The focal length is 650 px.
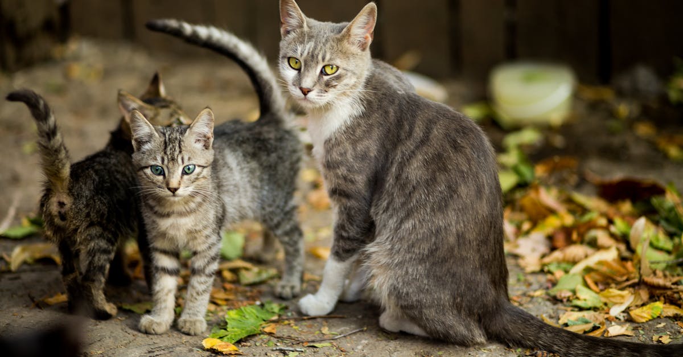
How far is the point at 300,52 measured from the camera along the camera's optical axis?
3574mm

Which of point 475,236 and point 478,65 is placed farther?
point 478,65

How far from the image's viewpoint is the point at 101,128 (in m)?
6.02

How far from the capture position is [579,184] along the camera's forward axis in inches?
212

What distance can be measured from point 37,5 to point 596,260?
5879mm

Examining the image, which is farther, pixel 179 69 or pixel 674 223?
pixel 179 69

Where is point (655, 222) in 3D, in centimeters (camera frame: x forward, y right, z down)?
(464, 224, 31)

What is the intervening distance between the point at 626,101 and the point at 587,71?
517 millimetres

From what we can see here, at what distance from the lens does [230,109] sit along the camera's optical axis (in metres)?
6.32

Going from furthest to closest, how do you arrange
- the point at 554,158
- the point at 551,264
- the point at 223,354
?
the point at 554,158 > the point at 551,264 > the point at 223,354

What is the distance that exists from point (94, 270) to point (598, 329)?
2762 mm

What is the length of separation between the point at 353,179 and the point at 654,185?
2.53m

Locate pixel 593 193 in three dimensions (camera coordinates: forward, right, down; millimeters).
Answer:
(5203, 2014, 123)

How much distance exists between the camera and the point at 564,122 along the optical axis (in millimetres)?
6316

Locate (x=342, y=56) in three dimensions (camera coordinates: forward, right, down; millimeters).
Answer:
(3537, 8, -665)

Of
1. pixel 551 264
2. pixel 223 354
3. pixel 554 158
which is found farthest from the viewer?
pixel 554 158

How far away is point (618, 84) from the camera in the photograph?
21.5 ft

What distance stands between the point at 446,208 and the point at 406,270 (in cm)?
39

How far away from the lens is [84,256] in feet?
11.7

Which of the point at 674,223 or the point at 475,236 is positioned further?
the point at 674,223

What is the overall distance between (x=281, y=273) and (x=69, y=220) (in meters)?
1.50

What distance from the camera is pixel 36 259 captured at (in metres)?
4.31

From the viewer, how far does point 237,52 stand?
13.7ft
